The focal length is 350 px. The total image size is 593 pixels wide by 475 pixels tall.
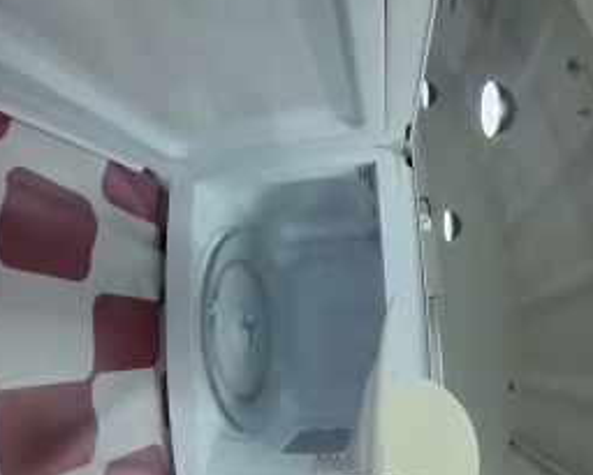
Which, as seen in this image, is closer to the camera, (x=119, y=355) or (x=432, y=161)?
(x=119, y=355)

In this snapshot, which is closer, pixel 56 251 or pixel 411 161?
pixel 56 251

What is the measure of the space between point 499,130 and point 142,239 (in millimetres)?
3292

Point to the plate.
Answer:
(374,436)

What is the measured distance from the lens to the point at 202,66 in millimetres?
209

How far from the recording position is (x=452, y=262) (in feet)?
16.719

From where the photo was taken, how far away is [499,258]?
4.529m

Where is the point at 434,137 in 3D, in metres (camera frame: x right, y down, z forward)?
(2.178, -1.688, 5.434)

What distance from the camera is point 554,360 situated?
312.6cm

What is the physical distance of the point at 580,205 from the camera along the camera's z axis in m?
2.797

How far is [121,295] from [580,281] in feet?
12.746

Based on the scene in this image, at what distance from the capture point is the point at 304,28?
6.97 inches

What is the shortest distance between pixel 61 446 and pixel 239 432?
19.8 cm

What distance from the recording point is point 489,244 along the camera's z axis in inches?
183.54

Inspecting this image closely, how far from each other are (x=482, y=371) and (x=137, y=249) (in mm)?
5150

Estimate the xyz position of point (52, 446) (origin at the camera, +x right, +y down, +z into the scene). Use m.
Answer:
(-0.172, 0.130, 0.192)

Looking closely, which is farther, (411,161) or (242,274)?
(242,274)

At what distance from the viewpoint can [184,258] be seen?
0.333 metres
